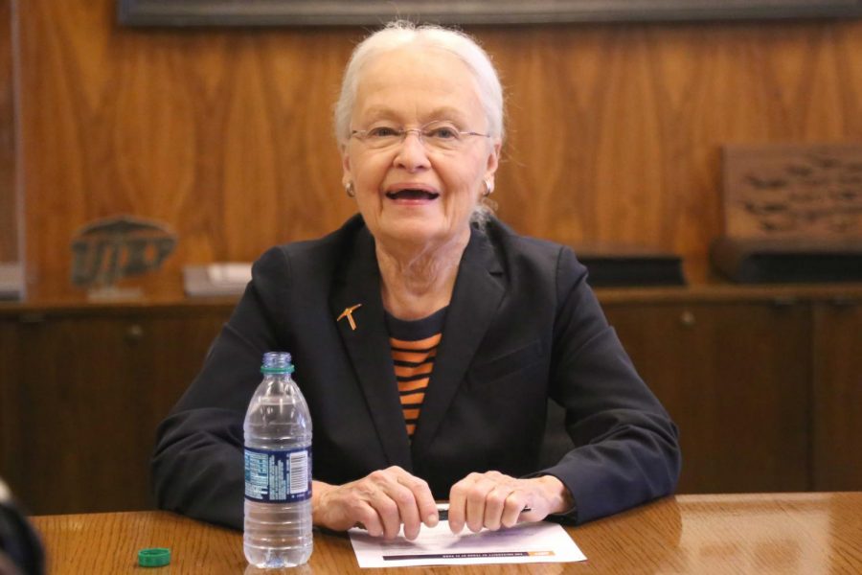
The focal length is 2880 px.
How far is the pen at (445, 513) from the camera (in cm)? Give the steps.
Opposite edges: (437, 511), (530, 511)
Real size across the view ≈ 8.7 cm
Size in the image = 530 − 437 = 93 px
Distance = focal length × real size / size in the image = 2880 × 8.7 / 93 = 269.4 cm
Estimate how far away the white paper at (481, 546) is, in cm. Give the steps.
Opposite edges: (352, 546), (572, 539)
Real size across the view ≈ 20.1 cm
Size in the image = √((572 − 352)² + (546 − 539)²) = 220 px
Distance = focal length × real size / size in the image = 2880 × 20.1 / 220 = 263.1 cm
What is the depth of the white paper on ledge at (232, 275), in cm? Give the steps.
Opposite edges: (207, 272), (251, 274)
Real size across the view ≈ 6.2 cm
Size in the image = √((251 − 207)² + (274 − 272)²) = 44 px
Distance = focal length × real size / size in the image = 2880 × 6.2 / 44 = 405.8 cm
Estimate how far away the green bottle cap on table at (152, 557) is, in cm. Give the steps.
Opposite edges: (137, 557), (171, 557)
Real size across the view ≈ 3.1 cm
Size in the image = 171 − 137 = 34 px
Distance = focal length × real size / size in the image = 2880 × 3.1 / 34 = 262.6 cm
